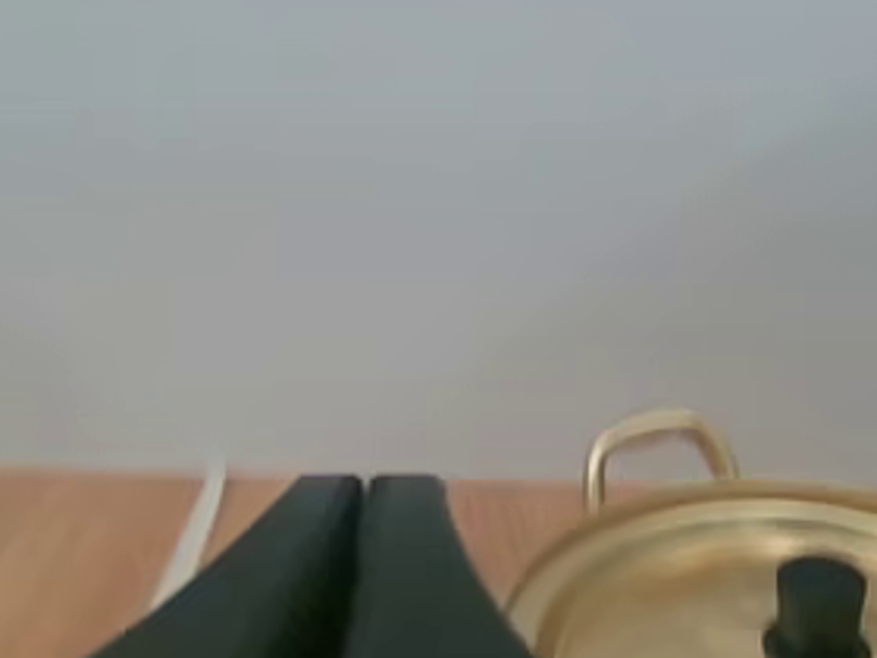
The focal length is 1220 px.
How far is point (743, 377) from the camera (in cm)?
51.1
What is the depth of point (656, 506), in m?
0.384
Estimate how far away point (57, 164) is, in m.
0.490
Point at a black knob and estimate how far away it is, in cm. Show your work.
Location: (812, 643)
Edges: (778, 618), (859, 618)
Size in pixels = 859 − 778 = 81 px
Actual size ≈ 2.0 cm
Depth = focal length × actual size / size in pixels = 1220 × 2.0 / 81 = 30.1 cm
